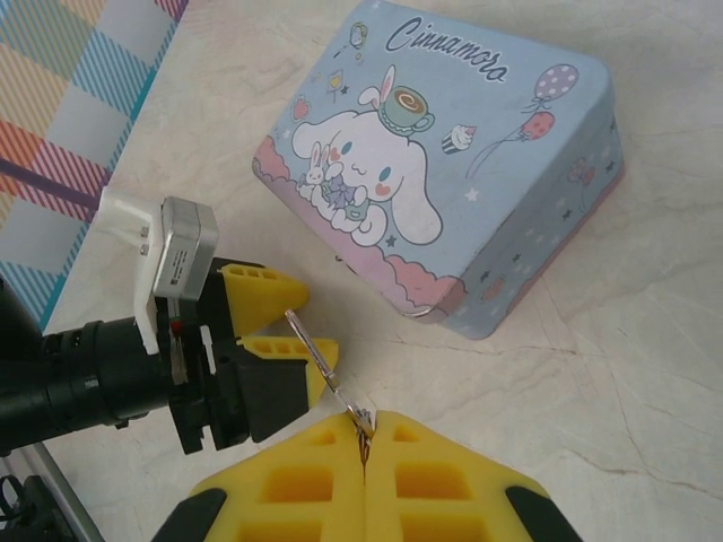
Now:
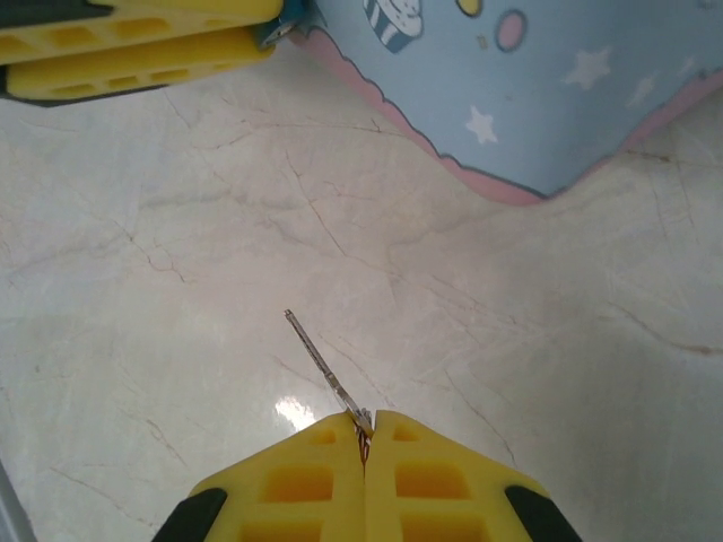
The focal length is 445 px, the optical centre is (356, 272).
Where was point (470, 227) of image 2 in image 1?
[472, 404]
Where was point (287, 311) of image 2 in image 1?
hidden
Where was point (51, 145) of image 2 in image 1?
hidden
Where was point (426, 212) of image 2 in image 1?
[443, 396]
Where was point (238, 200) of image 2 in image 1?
hidden
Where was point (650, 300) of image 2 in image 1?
[585, 443]
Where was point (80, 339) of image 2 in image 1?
hidden
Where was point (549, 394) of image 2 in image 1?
hidden
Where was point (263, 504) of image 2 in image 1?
on the gripper
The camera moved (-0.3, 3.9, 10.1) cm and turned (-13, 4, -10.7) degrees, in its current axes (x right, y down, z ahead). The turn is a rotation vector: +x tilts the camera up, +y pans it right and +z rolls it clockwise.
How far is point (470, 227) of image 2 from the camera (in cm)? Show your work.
In image 1: (472, 404)
Lens distortion: small
Without the rotation = (472, 404) rotated by (13, -4, 10.7) degrees = (419, 314)
Disparity in y = 314 - 227 = 87 px
Pixels from centre = 314 - 272 = 42 px
Depth = (focal length * move down - pixels from centre * move ahead) / disparity = (445 * 3.9 - 42 * 10.1) / 87 = (1735.5 - 424.2) / 87 = 1311.3 / 87 = 15.1 cm
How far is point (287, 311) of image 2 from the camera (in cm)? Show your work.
In image 1: hidden, so can't triangulate
Depth ~ 17.7 cm
